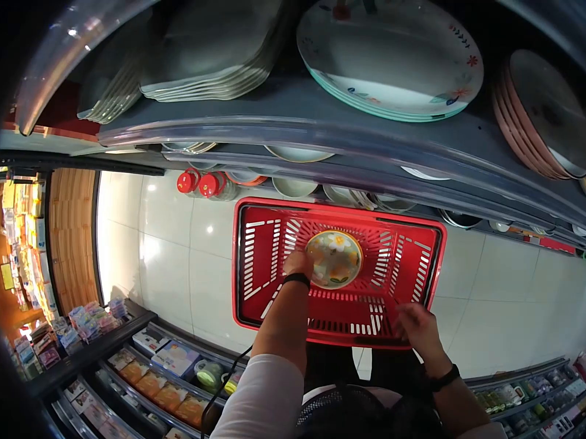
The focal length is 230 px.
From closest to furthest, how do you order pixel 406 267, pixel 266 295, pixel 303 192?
1. pixel 406 267
2. pixel 266 295
3. pixel 303 192

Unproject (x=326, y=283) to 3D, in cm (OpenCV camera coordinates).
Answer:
(9.9, 19.8, 67.1)

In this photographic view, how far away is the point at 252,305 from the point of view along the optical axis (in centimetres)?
57.1

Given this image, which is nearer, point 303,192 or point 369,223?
point 369,223

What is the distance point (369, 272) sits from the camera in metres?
0.712

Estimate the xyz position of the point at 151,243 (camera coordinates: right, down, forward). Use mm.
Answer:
(-1177, 178, 1580)

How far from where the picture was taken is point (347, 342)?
1.515 ft

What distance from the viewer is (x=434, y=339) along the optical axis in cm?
29.8

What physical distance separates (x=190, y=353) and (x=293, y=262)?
4.458 feet

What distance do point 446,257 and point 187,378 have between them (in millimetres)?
1958

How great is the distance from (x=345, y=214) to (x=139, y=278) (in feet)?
6.739

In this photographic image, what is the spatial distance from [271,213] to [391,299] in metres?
0.465

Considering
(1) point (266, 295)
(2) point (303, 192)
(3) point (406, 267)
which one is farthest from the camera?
(2) point (303, 192)

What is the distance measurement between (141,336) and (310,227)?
1.662 metres

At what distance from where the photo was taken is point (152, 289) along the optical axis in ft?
5.276

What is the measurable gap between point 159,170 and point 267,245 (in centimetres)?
138.4

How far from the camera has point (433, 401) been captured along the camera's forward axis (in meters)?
0.268

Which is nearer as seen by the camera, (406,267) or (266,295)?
(406,267)

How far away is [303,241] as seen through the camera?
2.457 ft

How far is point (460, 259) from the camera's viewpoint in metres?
1.116

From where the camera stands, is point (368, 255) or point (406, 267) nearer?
point (406, 267)

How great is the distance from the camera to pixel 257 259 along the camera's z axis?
599mm

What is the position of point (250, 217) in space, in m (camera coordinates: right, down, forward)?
(-0.105, -0.004, 0.549)
